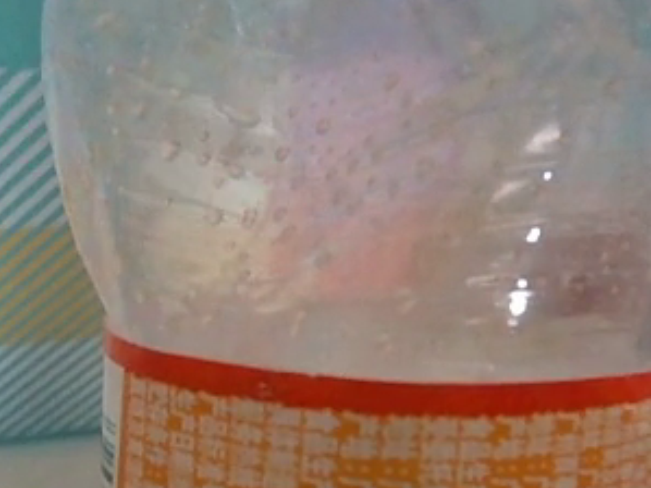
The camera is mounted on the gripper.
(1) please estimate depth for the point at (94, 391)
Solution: About 0.518 m.
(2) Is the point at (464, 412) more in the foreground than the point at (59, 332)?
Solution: Yes.
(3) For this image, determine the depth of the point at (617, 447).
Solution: About 0.058 m.
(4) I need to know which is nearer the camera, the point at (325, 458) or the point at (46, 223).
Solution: The point at (325, 458).
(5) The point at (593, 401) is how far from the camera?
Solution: About 0.057 m.
